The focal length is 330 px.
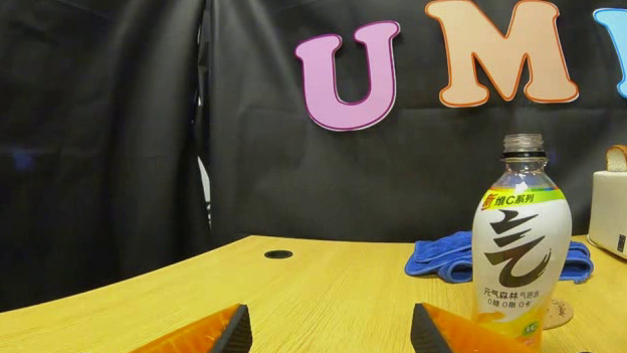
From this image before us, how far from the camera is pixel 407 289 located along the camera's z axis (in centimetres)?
42.3

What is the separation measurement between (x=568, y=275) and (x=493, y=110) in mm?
478

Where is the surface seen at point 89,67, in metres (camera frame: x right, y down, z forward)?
(-0.532, -0.282, 0.583)

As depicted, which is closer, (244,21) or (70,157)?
(70,157)

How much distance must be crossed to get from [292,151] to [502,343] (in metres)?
0.803

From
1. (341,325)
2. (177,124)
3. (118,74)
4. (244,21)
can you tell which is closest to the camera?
(341,325)

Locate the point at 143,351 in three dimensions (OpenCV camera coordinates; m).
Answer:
(-0.063, 0.072, 0.089)

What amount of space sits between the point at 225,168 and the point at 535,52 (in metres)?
0.866

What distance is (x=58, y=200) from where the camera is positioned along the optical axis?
1.747ft

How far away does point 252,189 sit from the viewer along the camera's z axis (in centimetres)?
84.9

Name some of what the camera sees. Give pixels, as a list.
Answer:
- uncapped water bottle [521,242]

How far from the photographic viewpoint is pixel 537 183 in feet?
0.534

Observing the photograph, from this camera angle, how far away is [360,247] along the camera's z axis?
2.221ft

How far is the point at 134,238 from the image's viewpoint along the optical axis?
2.218ft

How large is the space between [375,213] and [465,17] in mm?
618

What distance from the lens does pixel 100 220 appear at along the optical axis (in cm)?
61.5

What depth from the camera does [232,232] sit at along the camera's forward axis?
0.832m

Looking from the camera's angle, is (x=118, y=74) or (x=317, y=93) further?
(x=317, y=93)
